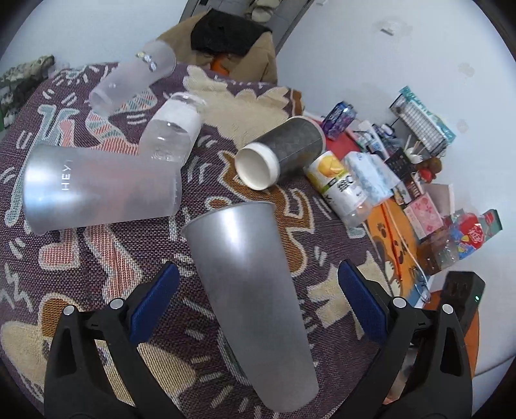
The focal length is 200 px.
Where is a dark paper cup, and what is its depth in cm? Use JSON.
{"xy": [283, 151], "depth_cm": 24.6}
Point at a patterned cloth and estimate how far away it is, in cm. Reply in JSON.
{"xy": [96, 258], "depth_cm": 13.9}
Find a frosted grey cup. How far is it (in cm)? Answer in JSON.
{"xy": [248, 297], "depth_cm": 12.4}
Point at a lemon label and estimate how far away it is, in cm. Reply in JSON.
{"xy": [338, 184], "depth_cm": 30.0}
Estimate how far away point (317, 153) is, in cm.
30.4
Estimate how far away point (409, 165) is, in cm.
54.7
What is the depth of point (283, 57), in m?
1.344
